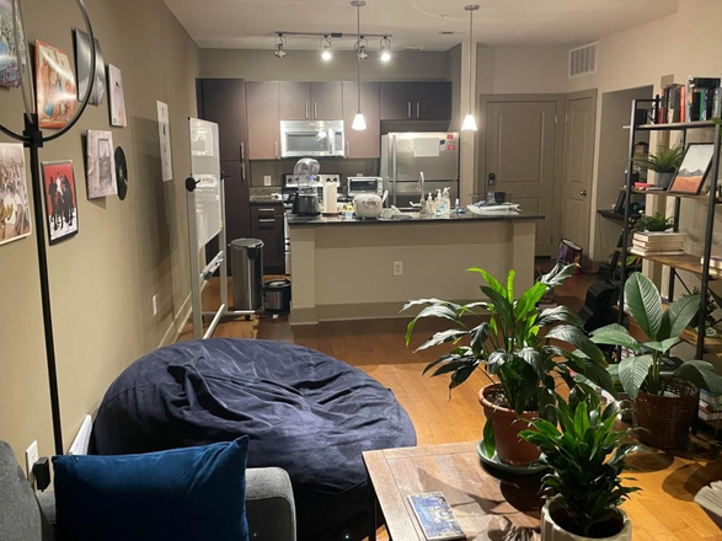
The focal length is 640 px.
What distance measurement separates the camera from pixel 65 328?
266 cm

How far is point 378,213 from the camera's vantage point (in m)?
5.37

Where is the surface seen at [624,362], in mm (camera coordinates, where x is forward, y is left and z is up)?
(2782, -1137, -396)

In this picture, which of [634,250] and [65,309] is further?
[634,250]

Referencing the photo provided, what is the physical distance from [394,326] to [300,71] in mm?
3930

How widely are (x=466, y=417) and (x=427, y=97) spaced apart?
510 centimetres

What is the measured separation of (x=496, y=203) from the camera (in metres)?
5.98

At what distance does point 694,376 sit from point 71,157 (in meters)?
2.91

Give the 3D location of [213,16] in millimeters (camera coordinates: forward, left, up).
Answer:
(5686, 1304, 2243)

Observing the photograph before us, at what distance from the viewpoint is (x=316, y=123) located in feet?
25.0

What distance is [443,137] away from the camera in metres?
7.32

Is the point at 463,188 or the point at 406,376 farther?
the point at 463,188

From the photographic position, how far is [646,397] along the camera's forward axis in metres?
2.89

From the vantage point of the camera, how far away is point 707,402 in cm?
311

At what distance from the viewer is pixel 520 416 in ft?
5.57

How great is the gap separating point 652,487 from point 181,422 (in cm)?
189

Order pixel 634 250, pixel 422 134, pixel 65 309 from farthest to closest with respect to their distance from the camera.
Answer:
pixel 422 134
pixel 634 250
pixel 65 309

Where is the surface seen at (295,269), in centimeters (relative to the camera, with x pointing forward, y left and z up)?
(529, 54, 1)

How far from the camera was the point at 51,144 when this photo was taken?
2546mm

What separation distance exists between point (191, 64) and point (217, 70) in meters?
0.82

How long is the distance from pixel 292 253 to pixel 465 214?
5.13 ft

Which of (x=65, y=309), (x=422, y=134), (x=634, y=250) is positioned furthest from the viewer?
(x=422, y=134)

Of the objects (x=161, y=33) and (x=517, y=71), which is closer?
(x=161, y=33)
